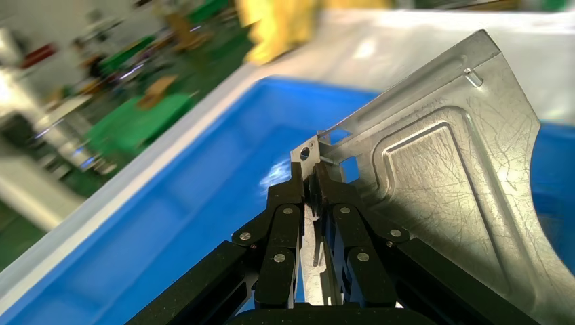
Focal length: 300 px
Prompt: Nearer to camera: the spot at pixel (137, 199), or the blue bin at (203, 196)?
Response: spot at pixel (137, 199)

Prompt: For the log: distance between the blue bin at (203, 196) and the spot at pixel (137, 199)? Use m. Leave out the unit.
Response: 0.072

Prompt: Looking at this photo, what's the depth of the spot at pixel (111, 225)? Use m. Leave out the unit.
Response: 0.258

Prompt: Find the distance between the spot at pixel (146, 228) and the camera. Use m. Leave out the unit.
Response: 0.282

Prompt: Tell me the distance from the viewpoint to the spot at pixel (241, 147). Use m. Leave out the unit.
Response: 0.357

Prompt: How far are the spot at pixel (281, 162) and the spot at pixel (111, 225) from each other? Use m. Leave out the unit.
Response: 0.182

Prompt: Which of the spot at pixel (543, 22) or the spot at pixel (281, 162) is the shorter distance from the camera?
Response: spot at pixel (281, 162)

